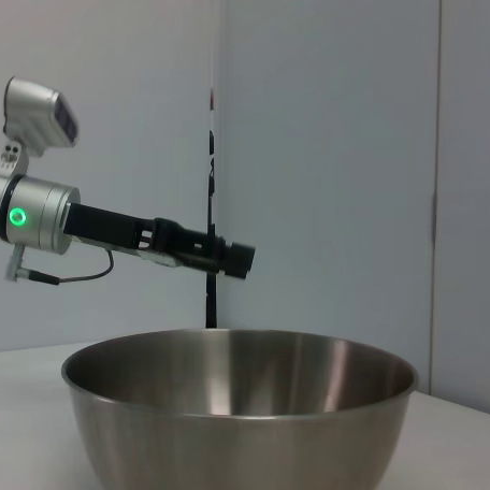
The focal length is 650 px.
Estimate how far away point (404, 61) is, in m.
0.676
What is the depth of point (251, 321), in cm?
96.0
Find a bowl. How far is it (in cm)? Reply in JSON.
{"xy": [201, 421], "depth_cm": 31.7}
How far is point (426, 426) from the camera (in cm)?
58.5
